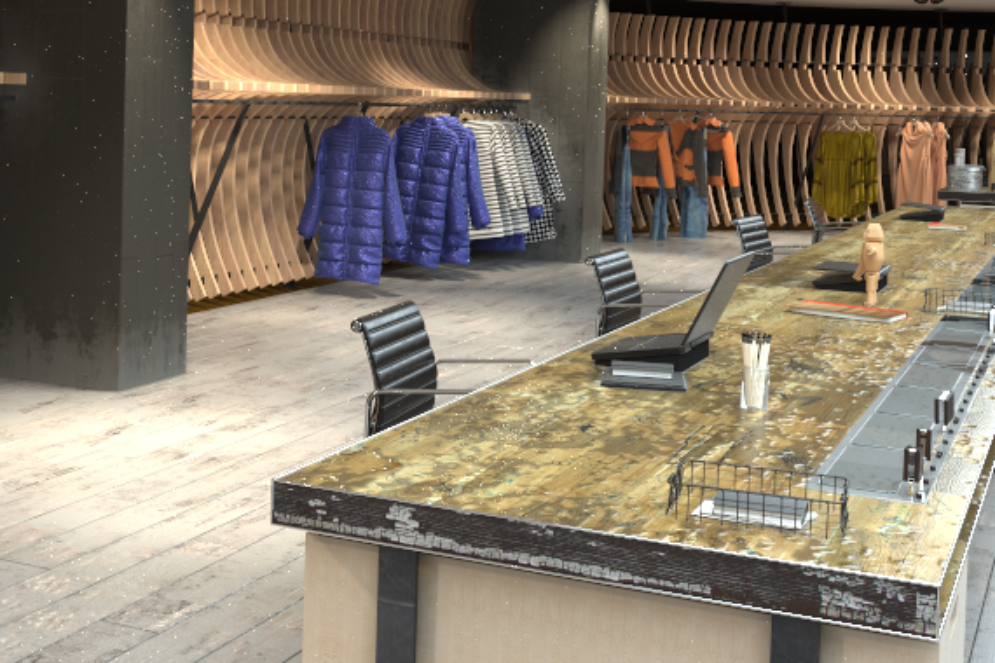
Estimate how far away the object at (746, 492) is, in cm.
274.4
